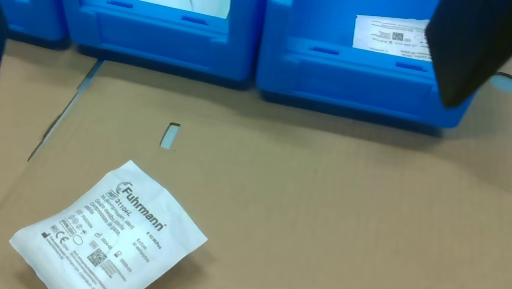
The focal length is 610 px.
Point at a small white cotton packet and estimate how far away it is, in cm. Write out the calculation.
Position in the image: (108, 245)
Opposite edges: (47, 288), (168, 191)
Apparent size = √((168 − 47)² + (288 − 191)²) = 155 px
Actual size ≈ 8.6 cm
Distance from the camera = focal length × actual size ÷ apparent size = 610 × 8.6 ÷ 155 = 33.8 cm
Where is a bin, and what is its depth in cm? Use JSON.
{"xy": [353, 76], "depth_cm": 43.4}
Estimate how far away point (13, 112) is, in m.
0.458
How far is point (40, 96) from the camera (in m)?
0.473
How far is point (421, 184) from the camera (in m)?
0.429
